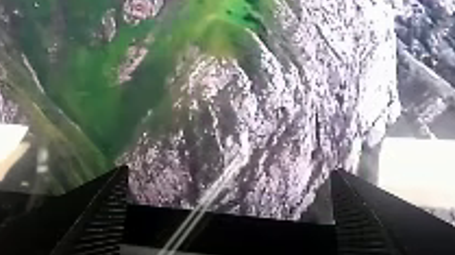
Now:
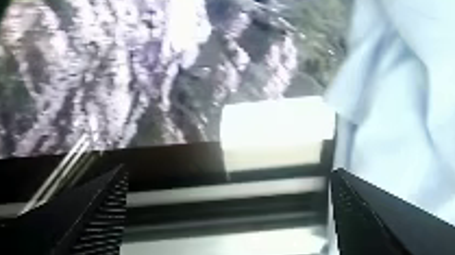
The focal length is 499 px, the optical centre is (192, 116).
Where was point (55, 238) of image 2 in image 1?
on the gripper
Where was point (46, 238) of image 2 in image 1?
on the gripper
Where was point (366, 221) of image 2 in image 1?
on the gripper
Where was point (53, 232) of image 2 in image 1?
on the gripper
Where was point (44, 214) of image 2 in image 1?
on the gripper
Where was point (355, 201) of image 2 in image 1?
on the gripper
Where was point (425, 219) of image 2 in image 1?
on the gripper
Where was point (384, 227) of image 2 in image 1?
on the gripper
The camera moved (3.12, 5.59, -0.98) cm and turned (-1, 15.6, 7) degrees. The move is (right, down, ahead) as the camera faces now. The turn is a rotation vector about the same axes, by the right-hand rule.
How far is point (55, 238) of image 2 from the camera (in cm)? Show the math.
Match in image 1: it moves with the camera, so can't triangulate
Depth by eye ~ 12.5 cm
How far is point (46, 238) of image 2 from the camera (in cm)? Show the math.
Match in image 1: it moves with the camera, so can't triangulate
Depth by eye ~ 12.0 cm
